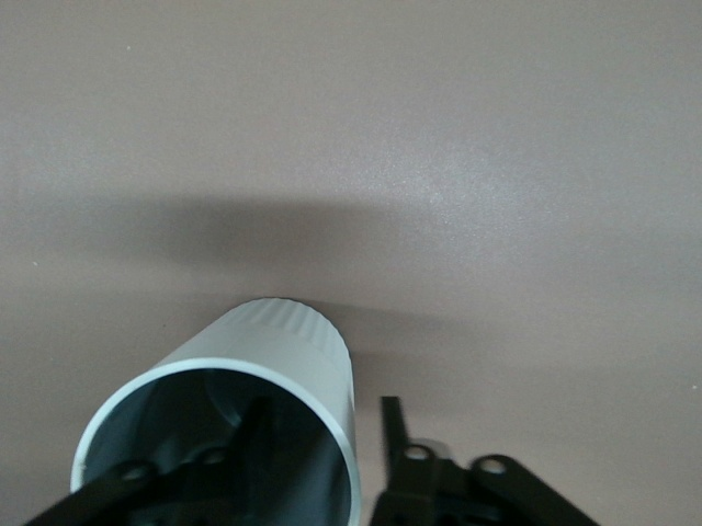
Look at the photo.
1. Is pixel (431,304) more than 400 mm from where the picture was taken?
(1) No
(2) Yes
1
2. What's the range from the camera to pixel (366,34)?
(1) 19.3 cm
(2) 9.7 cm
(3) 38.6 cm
1
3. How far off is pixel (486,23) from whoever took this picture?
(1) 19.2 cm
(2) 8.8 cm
1
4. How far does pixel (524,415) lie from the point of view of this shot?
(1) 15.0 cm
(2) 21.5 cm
2
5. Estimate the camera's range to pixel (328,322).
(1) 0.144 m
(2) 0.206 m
2
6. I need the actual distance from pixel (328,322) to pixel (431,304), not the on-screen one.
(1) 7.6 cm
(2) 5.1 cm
2
